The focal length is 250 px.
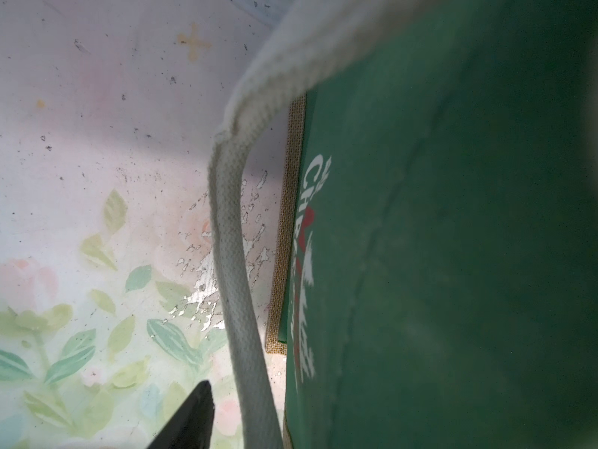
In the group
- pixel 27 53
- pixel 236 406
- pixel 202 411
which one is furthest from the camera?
pixel 236 406

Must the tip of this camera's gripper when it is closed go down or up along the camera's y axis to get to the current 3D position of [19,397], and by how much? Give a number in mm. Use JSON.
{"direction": "down", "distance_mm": 78}

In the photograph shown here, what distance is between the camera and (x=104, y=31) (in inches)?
6.67

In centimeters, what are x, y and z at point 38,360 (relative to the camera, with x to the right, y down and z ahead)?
(-21.1, 10.3, 18.8)

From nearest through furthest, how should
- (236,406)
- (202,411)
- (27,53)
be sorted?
(202,411) < (27,53) < (236,406)

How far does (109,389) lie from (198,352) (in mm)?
79

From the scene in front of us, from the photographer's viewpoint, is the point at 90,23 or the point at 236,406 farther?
the point at 236,406

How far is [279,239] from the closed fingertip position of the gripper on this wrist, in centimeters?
14.9

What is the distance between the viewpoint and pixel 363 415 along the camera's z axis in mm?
68

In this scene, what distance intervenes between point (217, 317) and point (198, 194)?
0.109 m

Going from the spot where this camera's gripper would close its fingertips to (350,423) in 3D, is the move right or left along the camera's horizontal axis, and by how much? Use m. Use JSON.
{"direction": "right", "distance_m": 0.021}

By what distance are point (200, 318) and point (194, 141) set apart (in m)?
0.146

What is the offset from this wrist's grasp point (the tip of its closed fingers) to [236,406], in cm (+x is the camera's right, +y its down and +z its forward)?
(-6.2, 12.4, 16.1)

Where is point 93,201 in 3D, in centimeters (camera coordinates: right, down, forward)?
(-15.5, -1.6, 18.3)

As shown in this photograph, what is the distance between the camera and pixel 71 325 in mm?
192

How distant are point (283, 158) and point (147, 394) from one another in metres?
0.239

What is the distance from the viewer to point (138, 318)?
0.208 meters

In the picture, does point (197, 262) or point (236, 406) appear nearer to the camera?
point (197, 262)

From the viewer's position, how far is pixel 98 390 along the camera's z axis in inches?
8.17

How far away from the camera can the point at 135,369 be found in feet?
0.706

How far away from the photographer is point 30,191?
6.68 inches

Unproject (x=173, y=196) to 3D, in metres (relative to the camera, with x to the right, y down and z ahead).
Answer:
(-0.103, -0.021, 0.201)

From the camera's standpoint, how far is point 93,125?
17.6 centimetres

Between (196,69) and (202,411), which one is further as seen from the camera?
(196,69)

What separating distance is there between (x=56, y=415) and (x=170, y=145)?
0.779 feet

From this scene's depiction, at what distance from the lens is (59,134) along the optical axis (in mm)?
170

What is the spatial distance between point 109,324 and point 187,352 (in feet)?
0.228
